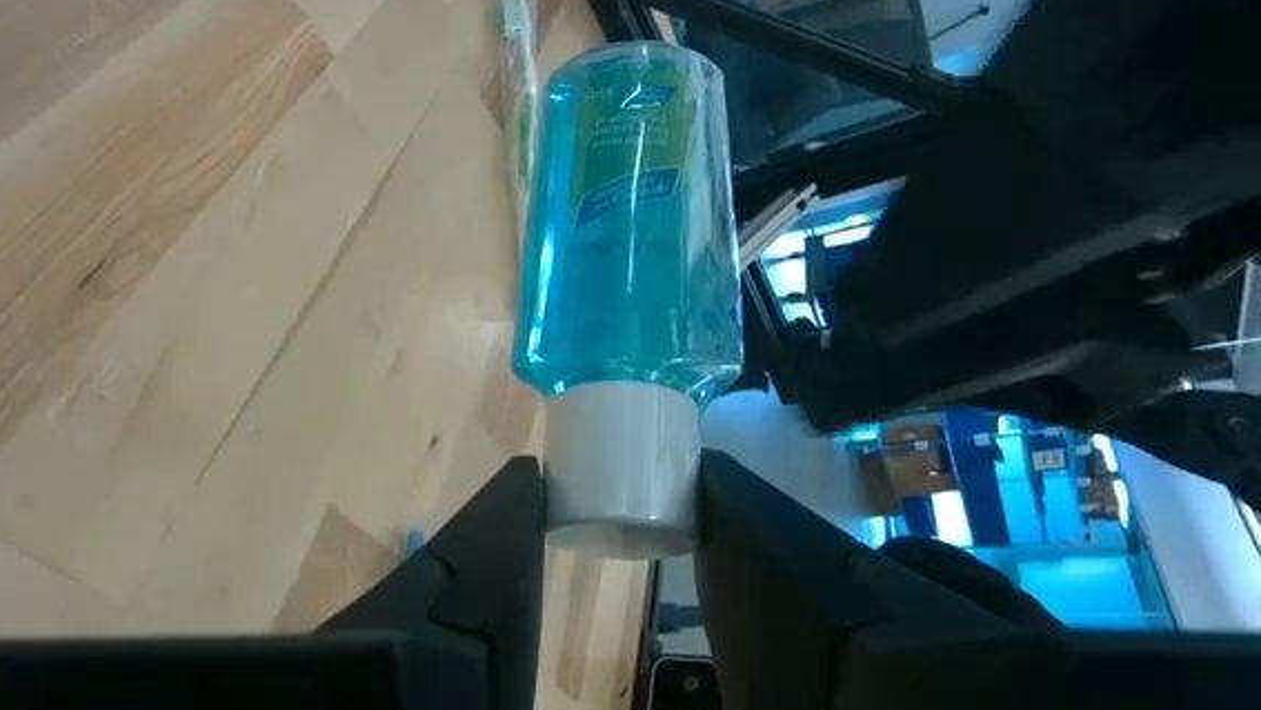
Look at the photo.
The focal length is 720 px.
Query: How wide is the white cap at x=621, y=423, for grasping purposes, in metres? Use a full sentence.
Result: For the white cap at x=621, y=423, the width is 0.020 metres.
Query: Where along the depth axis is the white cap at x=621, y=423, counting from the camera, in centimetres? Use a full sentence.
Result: In camera coordinates, the white cap at x=621, y=423 has a depth of 9.7 centimetres.
